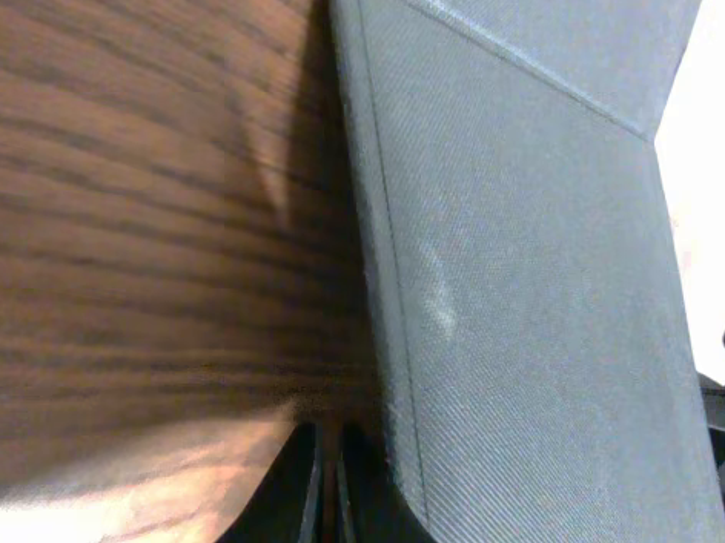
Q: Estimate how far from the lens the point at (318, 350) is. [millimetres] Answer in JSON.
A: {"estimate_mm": 109}
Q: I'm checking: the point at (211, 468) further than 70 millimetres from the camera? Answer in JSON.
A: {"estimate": true}
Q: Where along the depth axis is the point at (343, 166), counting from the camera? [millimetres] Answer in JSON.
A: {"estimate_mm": 98}
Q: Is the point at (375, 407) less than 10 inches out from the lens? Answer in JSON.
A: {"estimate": true}
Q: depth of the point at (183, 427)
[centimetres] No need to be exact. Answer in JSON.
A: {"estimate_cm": 9}
